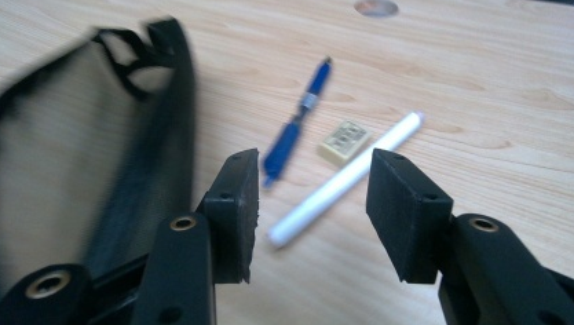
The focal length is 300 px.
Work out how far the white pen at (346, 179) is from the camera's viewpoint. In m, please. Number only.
0.189
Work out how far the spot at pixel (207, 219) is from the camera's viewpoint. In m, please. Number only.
0.071
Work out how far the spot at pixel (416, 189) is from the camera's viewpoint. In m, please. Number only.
0.076
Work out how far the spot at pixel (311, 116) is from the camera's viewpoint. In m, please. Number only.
0.237
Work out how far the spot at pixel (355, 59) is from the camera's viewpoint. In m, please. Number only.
0.281
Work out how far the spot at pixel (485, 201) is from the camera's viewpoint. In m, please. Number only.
0.187
